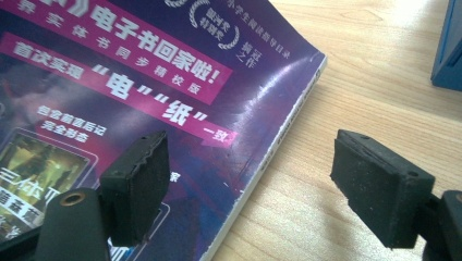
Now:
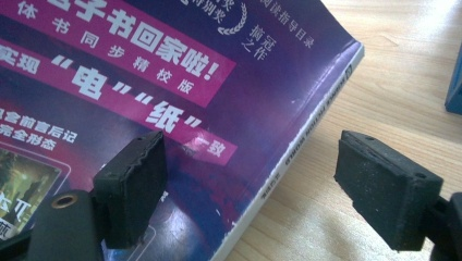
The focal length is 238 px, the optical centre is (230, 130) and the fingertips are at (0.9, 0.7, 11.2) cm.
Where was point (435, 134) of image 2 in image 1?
[422, 108]
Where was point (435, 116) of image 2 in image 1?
[421, 91]
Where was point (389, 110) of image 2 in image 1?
[376, 85]
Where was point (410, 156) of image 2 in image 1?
[397, 132]
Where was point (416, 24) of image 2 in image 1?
out of view
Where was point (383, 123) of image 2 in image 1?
[370, 99]
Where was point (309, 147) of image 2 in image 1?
[297, 125]
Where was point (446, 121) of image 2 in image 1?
[432, 95]
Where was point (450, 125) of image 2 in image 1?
[437, 99]
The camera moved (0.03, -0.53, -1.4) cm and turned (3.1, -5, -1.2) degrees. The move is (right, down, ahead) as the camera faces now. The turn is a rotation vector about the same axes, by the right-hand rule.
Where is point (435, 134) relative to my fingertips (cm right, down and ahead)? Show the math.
Same point in image 1: (422, 108)
Lens distortion: small
Without the rotation = (422, 108) rotated by (-3.1, 5, 1.2) degrees = (459, 124)
Disparity in x = 459 - 435 = 24 px
Pixels from centre = 459 - 230 = 229 px
Depth = (focal length * move right - pixels from centre * move ahead) / disparity = (238 * 0.03 - 229 * (-1.4)) / 24 = (7.14 - (-320.6)) / 24 = 327.74 / 24 = 13.7 cm
Right of the camera = (x - centre x) * depth / focal length = (435 - 230) * 13.7 / 238 = 11.8 cm
Down from the camera = (y - centre y) * depth / focal length = (134 - 130) * 13.7 / 238 = 0.2 cm
Offset = (right, down, depth) - fingertips = (11.8, 0.2, 13.7) - (0.9, 0.7, 11.2) = (10.9, -0.5, 2.5) cm
Would closing now pinch that exact spot? no
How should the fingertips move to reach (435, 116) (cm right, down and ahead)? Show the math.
Same point in image 1: (421, 91)
Lens distortion: small
Without the rotation = (421, 91) rotated by (-3.1, 5, 1.2) degrees = (457, 106)
Disparity in x = 457 - 435 = 22 px
Pixels from centre = 457 - 230 = 227 px
Depth = (focal length * move right - pixels from centre * move ahead) / disparity = (238 * 0.03 - 227 * (-1.4)) / 22 = (7.14 - (-317.8)) / 22 = 324.94 / 22 = 14.8 cm
Right of the camera ~ 12.9 cm
Down from the camera ~ -0.8 cm
Offset = (right, down, depth) - fingertips = (12.9, -0.8, 14.8) - (0.9, 0.7, 11.2) = (12.0, -1.5, 3.6) cm
Would closing now pinch that exact spot? no
